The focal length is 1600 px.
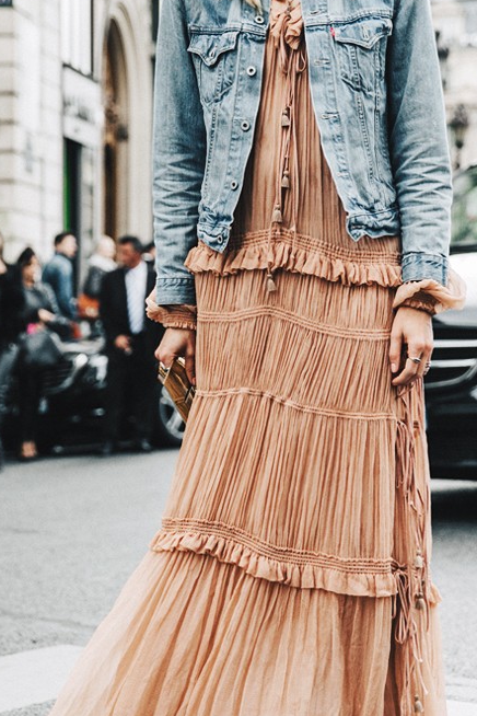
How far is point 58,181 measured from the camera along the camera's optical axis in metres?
20.8

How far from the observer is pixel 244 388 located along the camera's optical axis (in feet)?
9.97

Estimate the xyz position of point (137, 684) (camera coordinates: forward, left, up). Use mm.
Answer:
(2924, 181, -587)

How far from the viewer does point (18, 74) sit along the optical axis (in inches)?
758

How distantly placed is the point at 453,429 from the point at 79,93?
51.4 ft

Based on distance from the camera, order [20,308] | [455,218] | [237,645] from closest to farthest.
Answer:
[237,645] → [455,218] → [20,308]

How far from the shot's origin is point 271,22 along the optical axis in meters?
3.04

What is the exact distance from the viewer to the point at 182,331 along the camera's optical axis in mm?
3226

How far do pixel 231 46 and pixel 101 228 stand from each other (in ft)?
70.7

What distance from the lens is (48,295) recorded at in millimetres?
14812

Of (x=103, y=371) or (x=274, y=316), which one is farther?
(x=103, y=371)

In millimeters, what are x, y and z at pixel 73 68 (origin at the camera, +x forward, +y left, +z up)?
(21901, 2259, 3966)

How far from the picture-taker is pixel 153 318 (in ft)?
11.0

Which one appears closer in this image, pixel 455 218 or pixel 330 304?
pixel 330 304

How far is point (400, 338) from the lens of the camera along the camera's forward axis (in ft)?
9.84

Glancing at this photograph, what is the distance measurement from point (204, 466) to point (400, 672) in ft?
1.73

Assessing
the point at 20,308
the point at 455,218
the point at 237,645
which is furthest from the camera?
the point at 20,308

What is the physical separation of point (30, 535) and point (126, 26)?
1878 cm

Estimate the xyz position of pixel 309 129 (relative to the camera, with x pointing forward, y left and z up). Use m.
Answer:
(3.01, -0.13, 0.43)

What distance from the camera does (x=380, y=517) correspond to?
9.80ft

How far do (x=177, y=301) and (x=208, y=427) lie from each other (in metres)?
0.29

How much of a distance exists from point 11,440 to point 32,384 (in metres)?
0.61
